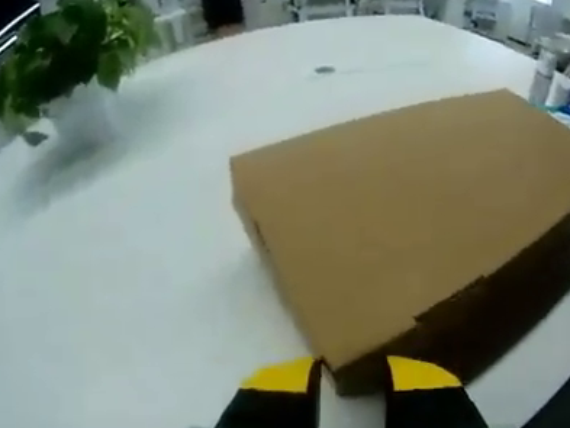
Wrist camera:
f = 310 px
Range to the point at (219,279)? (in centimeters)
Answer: approx. 25.0 centimeters
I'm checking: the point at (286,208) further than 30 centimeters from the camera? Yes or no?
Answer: no
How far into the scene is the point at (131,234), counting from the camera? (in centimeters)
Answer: approx. 30.8 centimeters
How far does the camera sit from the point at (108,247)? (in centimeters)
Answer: approx. 30.2 centimeters
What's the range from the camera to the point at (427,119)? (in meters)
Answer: approx. 0.198 meters
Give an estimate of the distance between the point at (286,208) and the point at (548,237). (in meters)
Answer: approx. 0.156 meters
